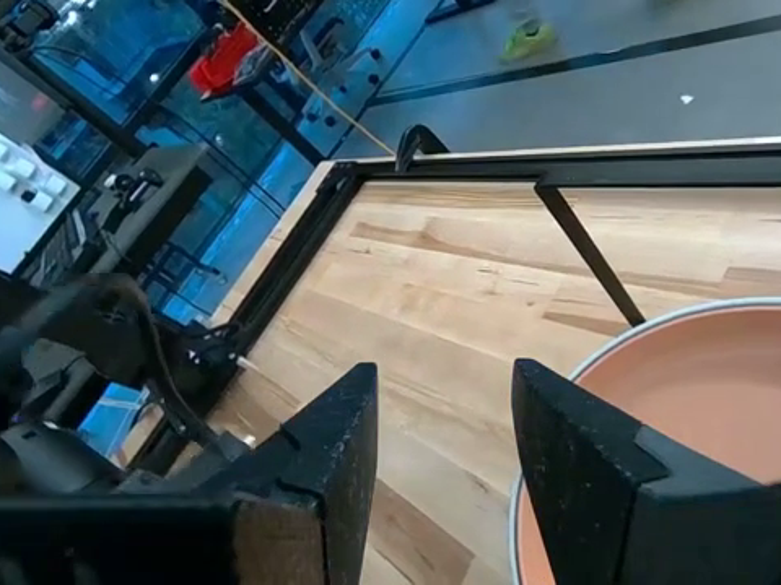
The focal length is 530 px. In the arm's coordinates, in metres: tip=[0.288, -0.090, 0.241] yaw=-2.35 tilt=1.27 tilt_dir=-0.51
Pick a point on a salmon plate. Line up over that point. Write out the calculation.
Salmon plate: pixel (746, 405)
Where the gripper would land: below the picture
Offset right in the picture ~ 0.041 m
Offset up in the picture ~ 0.062 m
Picture right, in the arm's axes = (cos(yaw), sin(yaw)) = (cos(-2.35), sin(-2.35)) = (-0.703, -0.711)
Picture up, in the arm's axes = (-sin(yaw), cos(yaw)) = (0.711, -0.703)
Move = offset right * picture right + offset up * picture up = 0.041 * (-0.703, -0.711) + 0.062 * (0.711, -0.703) = (0.015, -0.073) m
New position = tip + move = (0.288, -0.090) + (0.015, -0.073) = (0.303, -0.163) m
Distance to move = sqrt(0.015**2 + (-0.073)**2) = 0.075 m
Lined up already (within 0.02 m)? 0.075 >= 0.02, so no
